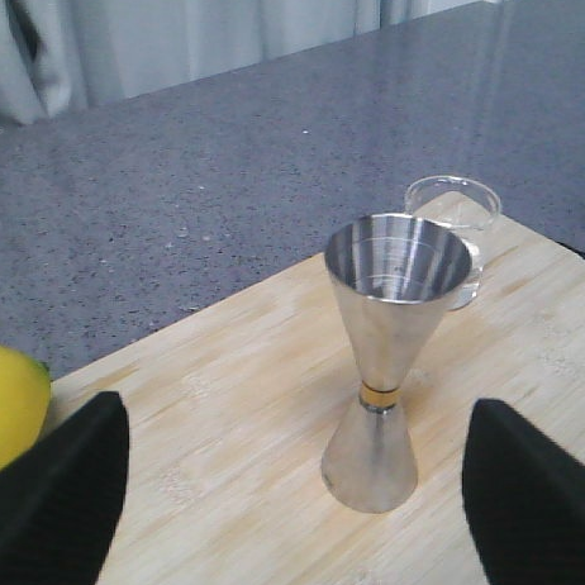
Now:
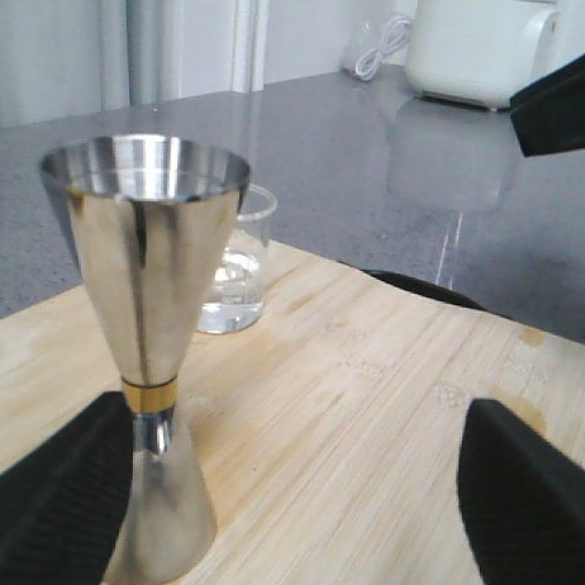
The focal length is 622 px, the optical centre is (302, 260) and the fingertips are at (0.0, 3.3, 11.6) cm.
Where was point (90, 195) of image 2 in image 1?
[356, 292]
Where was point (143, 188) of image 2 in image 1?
[389, 268]
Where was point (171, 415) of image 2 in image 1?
[393, 409]
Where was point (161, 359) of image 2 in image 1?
[389, 379]
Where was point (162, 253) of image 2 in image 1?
[398, 329]
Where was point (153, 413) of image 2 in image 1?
[381, 407]
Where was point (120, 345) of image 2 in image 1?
[365, 367]
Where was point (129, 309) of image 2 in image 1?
[373, 352]
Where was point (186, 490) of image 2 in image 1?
[398, 458]
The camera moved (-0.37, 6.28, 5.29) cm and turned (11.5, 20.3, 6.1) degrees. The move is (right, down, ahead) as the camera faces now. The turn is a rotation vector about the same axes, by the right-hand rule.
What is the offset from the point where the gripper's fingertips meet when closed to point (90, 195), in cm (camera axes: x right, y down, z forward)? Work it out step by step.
In image 1: (356, 292)
Lens distortion: small
Without the rotation = (356, 292) rotated by (-11.5, -20.3, -6.1) degrees = (140, 430)
Parallax in y = 430 - 195 = 235 px
Pixels from centre = 430 - 260 = 170 px
Depth = (focal length * move down - pixels from centre * move ahead) / parallax = (622 * 6.28 - 170 * 5.29) / 235 = (3906.16 - 899.3) / 235 = 3006.86 / 235 = 12.8 cm
Right of the camera = (x - centre x) * depth / focal length = (90 - 302) * 12.8 / 622 = -4.4 cm
Down from the camera = (y - centre y) * depth / focal length = (195 - 260) * 12.8 / 622 = -1.3 cm
Offset = (right, down, depth) - fingertips = (-4.4, -1.3, 12.8) - (0.0, 3.3, 11.6) = (-4.4, -4.6, 1.2) cm
Between the fingers? no
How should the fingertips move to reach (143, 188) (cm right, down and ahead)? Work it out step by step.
In image 1: (389, 268)
Lens distortion: small
Without the rotation = (389, 268) rotated by (-11.5, -20.3, -6.1) degrees = (172, 399)
Parallax in y = 399 - 188 = 211 px
Pixels from centre = 399 - 260 = 139 px
Depth = (focal length * move down - pixels from centre * move ahead) / parallax = (622 * 6.28 - 139 * 5.29) / 211 = (3906.16 - 735.31) / 211 = 3170.85 / 211 = 15.0 cm
Right of the camera = (x - centre x) * depth / focal length = (143 - 302) * 15.0 / 622 = -3.8 cm
Down from the camera = (y - centre y) * depth / focal length = (188 - 260) * 15.0 / 622 = -1.7 cm
Offset = (right, down, depth) - fingertips = (-3.8, -1.7, 15.0) - (0.0, 3.3, 11.6) = (-3.8, -5.0, 3.4) cm
Between the fingers? no
